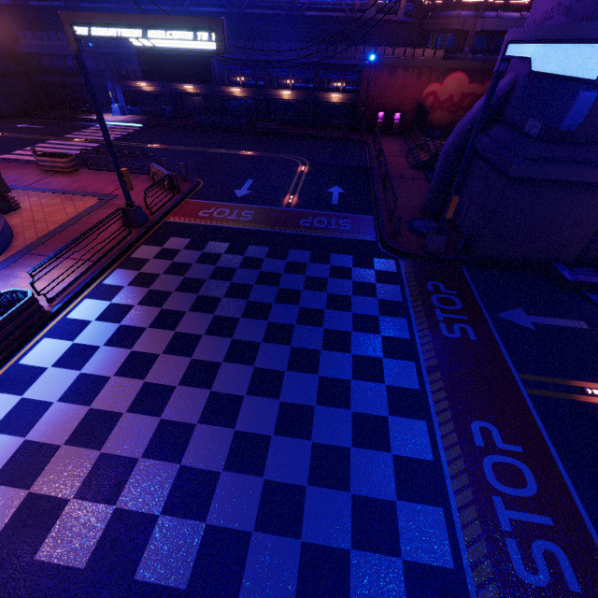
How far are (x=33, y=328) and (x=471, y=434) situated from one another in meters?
12.4

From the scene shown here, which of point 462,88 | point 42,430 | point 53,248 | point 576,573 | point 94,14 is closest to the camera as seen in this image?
point 576,573

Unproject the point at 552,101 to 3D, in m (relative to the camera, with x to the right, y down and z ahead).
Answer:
(5.48, -4.27, 6.45)

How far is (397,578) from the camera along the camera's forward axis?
17.0 feet

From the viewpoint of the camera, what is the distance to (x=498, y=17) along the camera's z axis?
970 inches

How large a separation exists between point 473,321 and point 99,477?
11138mm

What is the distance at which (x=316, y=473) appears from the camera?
6.39 meters

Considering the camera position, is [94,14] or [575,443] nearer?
[575,443]

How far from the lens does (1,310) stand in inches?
334

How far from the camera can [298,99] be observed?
30062mm

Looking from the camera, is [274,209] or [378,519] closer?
[378,519]

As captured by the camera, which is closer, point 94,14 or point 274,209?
point 94,14

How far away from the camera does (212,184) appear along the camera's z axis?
18.7 metres

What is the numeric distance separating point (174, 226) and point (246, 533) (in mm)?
12886

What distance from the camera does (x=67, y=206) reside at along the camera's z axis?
1530 centimetres

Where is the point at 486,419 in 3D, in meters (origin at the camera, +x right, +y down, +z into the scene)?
(4.67, 2.99, 7.46)

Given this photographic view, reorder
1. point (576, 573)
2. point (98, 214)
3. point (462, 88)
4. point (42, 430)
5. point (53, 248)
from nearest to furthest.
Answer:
point (576, 573) < point (42, 430) < point (53, 248) < point (98, 214) < point (462, 88)

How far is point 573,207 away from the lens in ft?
36.0

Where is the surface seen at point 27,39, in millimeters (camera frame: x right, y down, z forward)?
(-27093, -25880, 29844)

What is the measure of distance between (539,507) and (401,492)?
277cm

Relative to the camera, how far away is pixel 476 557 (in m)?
5.42

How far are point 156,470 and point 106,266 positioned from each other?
331 inches

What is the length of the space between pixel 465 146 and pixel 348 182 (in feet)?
25.2
